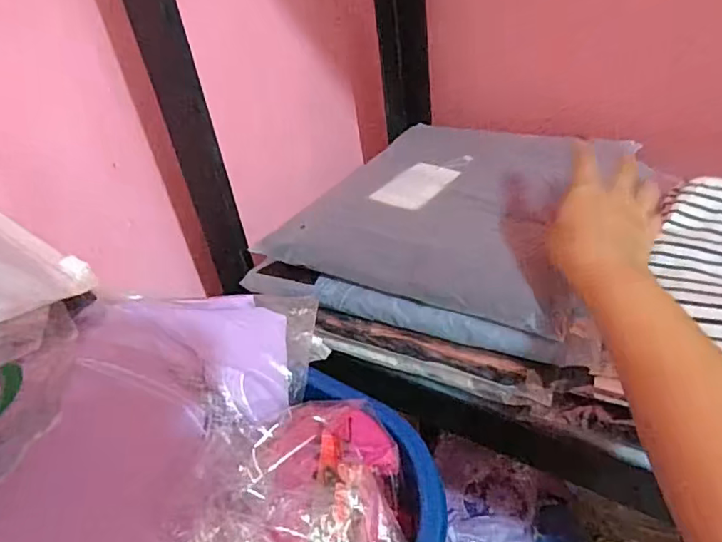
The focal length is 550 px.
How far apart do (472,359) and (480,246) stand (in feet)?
0.33

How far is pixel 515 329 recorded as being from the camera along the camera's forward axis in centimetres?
42.7

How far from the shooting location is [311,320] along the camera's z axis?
426 millimetres

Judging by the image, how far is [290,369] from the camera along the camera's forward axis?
0.41 meters

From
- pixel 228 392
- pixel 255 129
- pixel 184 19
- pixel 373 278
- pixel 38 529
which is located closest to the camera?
pixel 38 529

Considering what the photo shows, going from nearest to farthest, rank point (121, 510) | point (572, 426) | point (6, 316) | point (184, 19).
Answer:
point (6, 316) < point (121, 510) < point (572, 426) < point (184, 19)

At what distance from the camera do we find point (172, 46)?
467 mm

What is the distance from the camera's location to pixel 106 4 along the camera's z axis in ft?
1.64

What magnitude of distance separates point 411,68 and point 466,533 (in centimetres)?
80.0

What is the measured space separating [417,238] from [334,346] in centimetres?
13.3

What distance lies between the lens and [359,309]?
1.638ft

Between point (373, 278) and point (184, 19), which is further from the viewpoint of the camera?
point (184, 19)

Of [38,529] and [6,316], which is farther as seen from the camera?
[38,529]

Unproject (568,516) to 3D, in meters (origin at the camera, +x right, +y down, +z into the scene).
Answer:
(0.400, 0.474, 1.069)

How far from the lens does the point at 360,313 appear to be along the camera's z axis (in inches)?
19.71

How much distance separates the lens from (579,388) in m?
0.42

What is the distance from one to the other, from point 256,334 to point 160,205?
10.67 inches

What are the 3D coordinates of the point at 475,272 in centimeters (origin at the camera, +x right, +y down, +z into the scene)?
(9.5, 0.1, 46.4)

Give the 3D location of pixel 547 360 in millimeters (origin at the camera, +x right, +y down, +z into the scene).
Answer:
(144, 69, 427)

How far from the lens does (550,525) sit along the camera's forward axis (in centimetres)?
105.9

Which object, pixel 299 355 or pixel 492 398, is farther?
pixel 492 398

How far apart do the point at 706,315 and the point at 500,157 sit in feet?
0.90

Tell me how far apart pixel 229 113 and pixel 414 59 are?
265mm
